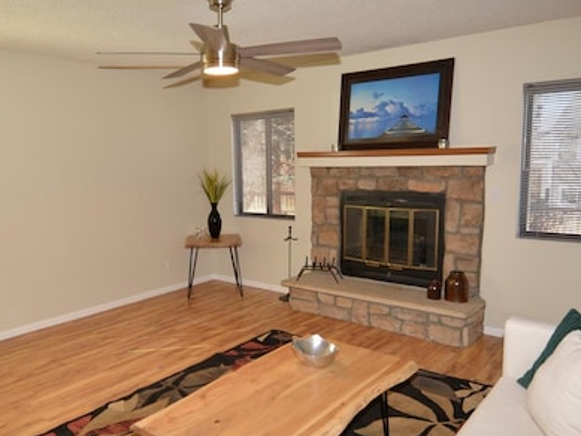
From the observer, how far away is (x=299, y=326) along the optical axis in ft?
15.3

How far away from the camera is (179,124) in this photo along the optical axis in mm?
5838

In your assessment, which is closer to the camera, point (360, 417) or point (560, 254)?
point (360, 417)

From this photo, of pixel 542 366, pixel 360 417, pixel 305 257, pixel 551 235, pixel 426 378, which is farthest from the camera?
pixel 305 257

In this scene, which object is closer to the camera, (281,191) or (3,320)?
(3,320)

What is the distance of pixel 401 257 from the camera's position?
491 cm

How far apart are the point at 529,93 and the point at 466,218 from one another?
3.70ft

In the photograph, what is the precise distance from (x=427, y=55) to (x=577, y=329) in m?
2.97

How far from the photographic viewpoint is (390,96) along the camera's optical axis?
483 centimetres

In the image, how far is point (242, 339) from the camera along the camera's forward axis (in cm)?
430

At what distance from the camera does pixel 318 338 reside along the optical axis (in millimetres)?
2769

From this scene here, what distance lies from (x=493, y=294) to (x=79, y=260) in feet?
13.0

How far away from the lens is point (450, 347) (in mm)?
4260

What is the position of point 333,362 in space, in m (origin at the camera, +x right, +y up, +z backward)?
(0.22, -0.78, -2.69)

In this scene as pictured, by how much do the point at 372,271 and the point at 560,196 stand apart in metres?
1.72

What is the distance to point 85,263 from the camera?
191 inches

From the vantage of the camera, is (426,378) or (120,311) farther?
(120,311)

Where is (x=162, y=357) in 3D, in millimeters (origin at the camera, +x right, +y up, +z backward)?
(-1052, -1140, -3857)

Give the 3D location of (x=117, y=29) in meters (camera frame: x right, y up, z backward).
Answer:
(-1.30, 1.42, -3.52)

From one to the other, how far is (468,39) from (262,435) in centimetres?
382

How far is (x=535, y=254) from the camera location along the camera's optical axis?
436 centimetres

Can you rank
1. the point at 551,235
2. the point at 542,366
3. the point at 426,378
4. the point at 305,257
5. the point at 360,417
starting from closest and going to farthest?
the point at 542,366 → the point at 360,417 → the point at 426,378 → the point at 551,235 → the point at 305,257

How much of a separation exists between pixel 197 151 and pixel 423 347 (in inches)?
138
